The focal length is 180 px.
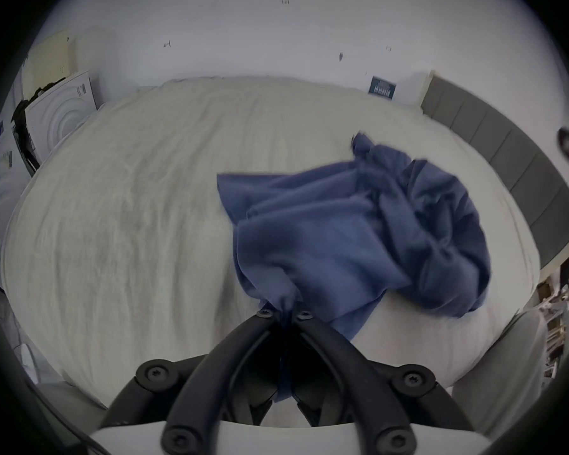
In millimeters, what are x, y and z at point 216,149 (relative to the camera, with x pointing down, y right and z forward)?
(-112, -99, 234)

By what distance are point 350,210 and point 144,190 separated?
9.63 inches

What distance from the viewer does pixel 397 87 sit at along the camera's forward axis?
0.743 m

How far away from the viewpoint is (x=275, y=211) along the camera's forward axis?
0.534 feet

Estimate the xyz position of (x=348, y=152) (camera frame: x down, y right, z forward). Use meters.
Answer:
(-0.124, 0.105, 0.268)

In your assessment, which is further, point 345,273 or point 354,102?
point 354,102

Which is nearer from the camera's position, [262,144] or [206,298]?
[206,298]

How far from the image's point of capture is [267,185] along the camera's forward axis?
193mm

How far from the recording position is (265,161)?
0.746 feet

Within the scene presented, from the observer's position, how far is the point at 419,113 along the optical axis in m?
0.691

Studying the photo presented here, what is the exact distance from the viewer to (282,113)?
1.084 ft

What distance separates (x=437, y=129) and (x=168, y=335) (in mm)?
1030

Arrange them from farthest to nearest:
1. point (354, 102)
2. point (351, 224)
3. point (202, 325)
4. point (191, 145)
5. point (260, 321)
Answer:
point (354, 102) → point (191, 145) → point (351, 224) → point (202, 325) → point (260, 321)

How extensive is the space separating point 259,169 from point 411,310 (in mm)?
234

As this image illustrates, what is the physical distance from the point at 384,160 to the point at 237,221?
0.213 m

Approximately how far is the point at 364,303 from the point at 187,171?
9.63 inches

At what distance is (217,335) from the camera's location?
0.373 ft

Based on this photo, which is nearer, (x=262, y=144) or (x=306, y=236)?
(x=306, y=236)

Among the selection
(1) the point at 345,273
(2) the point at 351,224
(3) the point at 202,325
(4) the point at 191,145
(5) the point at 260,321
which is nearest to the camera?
(5) the point at 260,321

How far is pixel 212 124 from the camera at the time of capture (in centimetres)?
28.1

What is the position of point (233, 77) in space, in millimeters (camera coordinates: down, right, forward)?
(-710, -250, 637)

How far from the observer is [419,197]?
0.582 ft

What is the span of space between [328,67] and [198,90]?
0.718m
